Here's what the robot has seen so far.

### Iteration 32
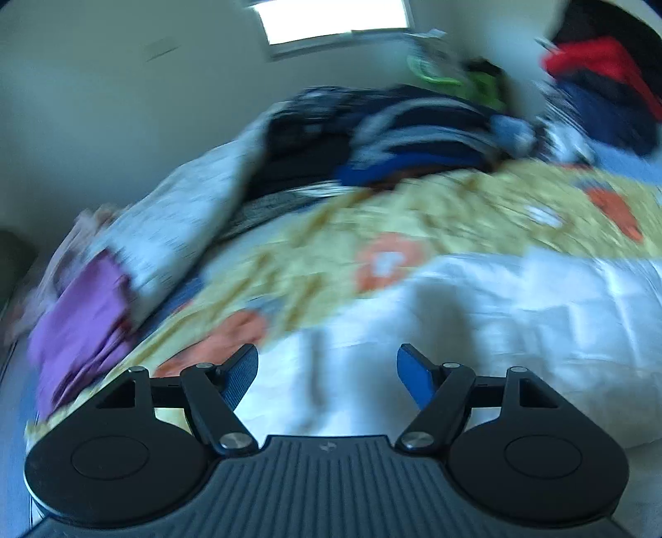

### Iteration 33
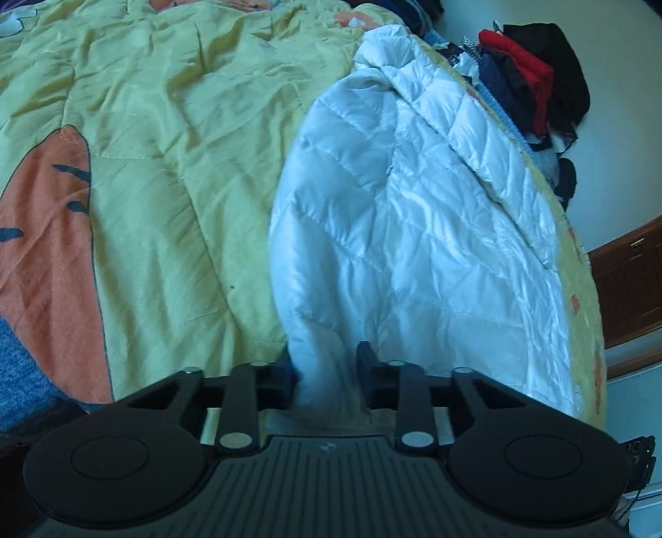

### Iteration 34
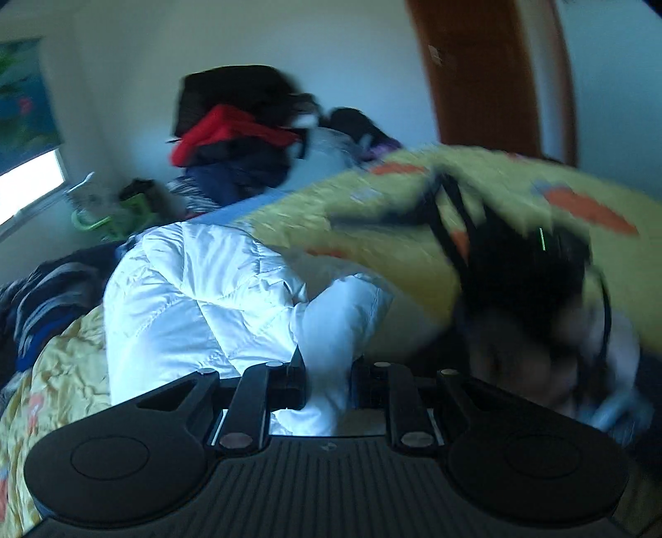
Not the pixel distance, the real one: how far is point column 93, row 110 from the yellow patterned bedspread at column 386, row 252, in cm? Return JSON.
{"estimate_cm": 292.3}
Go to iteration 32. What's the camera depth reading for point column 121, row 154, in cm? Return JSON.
{"estimate_cm": 130.1}
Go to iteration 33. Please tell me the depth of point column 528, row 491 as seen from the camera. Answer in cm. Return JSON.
{"estimate_cm": 3.8}
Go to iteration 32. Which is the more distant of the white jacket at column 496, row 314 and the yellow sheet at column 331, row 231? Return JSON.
{"estimate": "yellow sheet"}
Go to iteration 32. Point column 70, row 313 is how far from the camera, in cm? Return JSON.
{"estimate_cm": 42.8}
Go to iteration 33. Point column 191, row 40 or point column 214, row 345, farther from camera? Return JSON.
{"estimate": "point column 191, row 40"}
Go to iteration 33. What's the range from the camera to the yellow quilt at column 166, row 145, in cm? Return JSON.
{"estimate_cm": 15.5}
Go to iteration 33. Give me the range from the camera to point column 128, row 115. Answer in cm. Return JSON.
{"estimate_cm": 15.1}
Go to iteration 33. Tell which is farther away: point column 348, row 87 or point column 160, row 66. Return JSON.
{"estimate": "point column 348, row 87"}
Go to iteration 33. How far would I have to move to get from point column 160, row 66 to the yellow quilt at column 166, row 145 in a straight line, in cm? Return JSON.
{"estimate_cm": 9.1}
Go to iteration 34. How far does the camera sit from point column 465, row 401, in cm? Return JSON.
{"estimate_cm": 7.3}
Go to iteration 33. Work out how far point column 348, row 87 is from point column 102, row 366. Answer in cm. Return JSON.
{"estimate_cm": 28.2}
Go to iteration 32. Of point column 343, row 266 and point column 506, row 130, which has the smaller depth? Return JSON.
{"estimate": "point column 343, row 266"}
